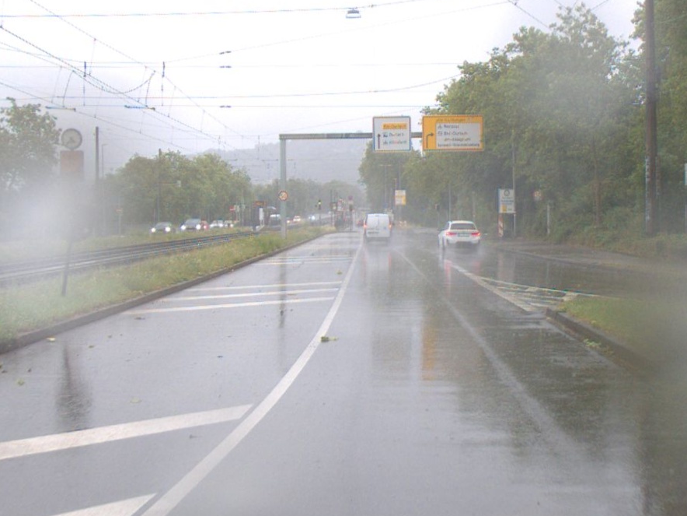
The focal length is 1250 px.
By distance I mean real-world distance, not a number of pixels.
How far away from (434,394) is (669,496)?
6724cm

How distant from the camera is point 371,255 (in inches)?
2923

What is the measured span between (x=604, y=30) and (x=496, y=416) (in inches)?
918

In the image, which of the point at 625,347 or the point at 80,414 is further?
the point at 625,347

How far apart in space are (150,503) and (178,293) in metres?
19.0

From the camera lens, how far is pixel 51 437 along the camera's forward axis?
894cm

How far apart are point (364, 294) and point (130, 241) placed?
14.4 m

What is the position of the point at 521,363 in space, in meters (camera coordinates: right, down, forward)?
(10.41, 5.89, 73.28)

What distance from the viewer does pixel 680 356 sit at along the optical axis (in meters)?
12.4

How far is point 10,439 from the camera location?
9.13 m

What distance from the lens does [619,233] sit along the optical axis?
5446 cm

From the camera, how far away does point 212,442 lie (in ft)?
29.6

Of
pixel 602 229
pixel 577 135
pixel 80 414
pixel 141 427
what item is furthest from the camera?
pixel 577 135

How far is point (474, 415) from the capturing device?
7361cm

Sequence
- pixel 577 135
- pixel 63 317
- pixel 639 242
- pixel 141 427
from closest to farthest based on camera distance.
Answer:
pixel 141 427 → pixel 63 317 → pixel 639 242 → pixel 577 135

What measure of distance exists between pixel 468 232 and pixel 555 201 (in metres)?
16.8

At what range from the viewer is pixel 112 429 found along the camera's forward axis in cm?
932

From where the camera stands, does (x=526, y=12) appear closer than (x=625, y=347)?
No

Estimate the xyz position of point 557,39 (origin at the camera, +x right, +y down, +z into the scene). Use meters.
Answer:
(10.59, -10.31, 61.40)

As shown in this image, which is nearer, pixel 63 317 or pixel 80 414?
pixel 80 414

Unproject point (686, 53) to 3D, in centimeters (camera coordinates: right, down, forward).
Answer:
(1433, -815, 5138)

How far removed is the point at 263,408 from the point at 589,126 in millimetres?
50654

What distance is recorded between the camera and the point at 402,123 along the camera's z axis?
7368 centimetres
